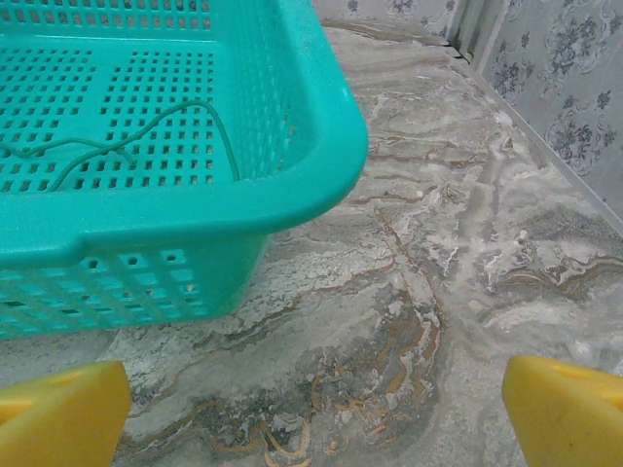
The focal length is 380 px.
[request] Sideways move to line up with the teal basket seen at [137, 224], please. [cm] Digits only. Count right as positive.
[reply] -3.3
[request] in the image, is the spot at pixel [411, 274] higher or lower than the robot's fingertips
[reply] higher
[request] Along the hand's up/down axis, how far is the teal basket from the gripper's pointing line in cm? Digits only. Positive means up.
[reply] 4.4
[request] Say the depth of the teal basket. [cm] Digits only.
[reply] 6.9
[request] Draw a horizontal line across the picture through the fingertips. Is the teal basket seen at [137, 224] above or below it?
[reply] above
